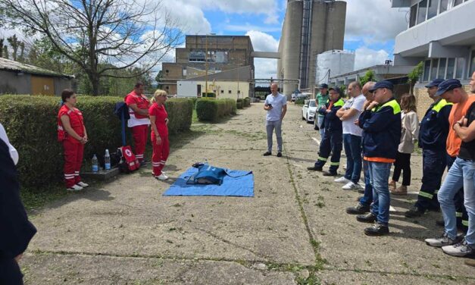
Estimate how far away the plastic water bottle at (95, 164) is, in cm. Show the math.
Edge pixels: (94, 154), (95, 172)
Physical span ≈ 35.9 cm
Span in pixels = √((95 − 94)² + (172 − 154)²) = 18 px
Focal length ≈ 320 px
Distance from the camera = focal length × physical span / span in pixels = 320 × 35.9 / 18 = 638.2 cm
